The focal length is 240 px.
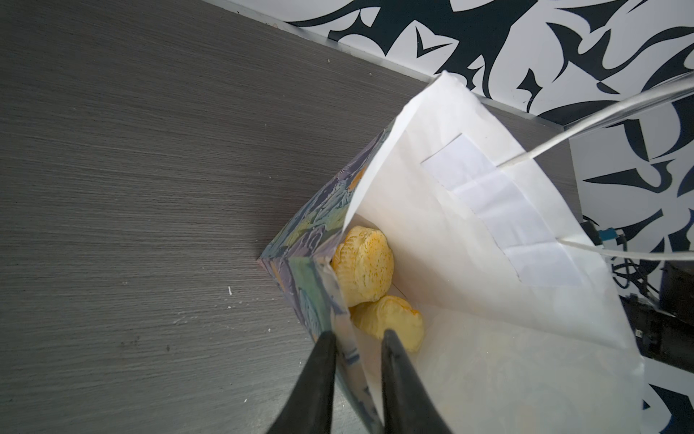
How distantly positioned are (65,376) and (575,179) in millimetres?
999

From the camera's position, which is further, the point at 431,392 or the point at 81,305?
the point at 81,305

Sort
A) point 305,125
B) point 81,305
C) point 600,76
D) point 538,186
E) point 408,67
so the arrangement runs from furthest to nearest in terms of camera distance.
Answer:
point 600,76
point 408,67
point 305,125
point 81,305
point 538,186

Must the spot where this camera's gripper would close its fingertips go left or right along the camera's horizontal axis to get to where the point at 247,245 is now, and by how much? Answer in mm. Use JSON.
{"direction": "left", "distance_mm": 129}

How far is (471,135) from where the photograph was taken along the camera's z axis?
0.445ft

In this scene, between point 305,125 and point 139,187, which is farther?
point 305,125

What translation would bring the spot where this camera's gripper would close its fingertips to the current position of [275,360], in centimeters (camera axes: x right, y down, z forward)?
(-9.2, 12.3, 20.2)

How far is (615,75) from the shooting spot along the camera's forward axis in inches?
19.83

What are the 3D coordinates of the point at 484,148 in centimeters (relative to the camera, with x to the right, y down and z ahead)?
(7.7, -3.3, 13.7)

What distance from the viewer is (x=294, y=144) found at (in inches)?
13.90

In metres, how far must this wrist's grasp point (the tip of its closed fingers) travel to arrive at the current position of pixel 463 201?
0.12

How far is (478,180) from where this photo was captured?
0.499ft

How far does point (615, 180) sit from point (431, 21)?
2.026 ft

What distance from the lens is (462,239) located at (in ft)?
0.63

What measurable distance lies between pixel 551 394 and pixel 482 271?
8.1 cm

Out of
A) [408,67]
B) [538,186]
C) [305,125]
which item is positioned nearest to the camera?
[538,186]

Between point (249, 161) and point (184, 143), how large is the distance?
0.08 meters

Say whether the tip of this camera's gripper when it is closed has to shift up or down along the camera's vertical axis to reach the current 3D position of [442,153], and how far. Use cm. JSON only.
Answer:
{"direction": "up", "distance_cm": 8.4}

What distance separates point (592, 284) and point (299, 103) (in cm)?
37.0

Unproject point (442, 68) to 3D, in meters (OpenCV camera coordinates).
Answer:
(0.177, -0.255, 0.464)

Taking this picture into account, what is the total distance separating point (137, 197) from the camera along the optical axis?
0.27m

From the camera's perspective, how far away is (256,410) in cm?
28.2

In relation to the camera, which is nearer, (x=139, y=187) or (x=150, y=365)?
(x=150, y=365)

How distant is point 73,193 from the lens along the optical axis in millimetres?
247

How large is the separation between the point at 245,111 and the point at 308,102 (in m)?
0.09

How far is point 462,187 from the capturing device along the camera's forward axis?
162 millimetres

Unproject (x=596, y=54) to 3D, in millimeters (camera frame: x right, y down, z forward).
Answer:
(467, -275, 455)
